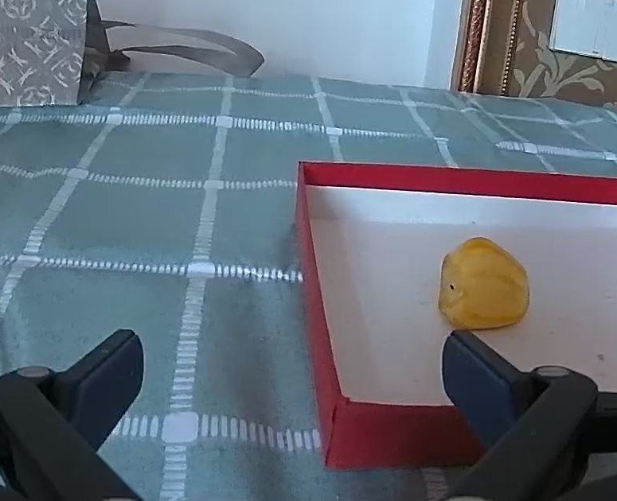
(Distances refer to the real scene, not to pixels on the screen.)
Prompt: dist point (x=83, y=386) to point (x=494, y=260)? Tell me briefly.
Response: Close to 0.204 metres.

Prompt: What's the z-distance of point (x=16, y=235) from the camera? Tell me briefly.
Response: Around 0.294 metres.

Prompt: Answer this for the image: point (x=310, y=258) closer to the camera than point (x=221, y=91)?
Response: Yes.

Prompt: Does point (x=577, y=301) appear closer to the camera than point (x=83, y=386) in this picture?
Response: No.

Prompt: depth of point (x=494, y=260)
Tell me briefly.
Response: Estimated at 0.264 metres.

